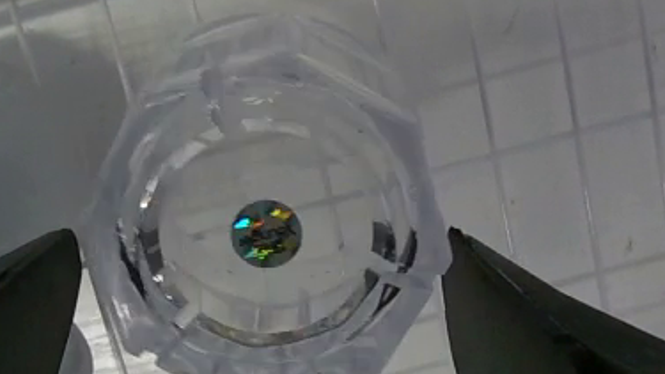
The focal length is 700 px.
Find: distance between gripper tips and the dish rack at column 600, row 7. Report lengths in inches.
6.9 in.
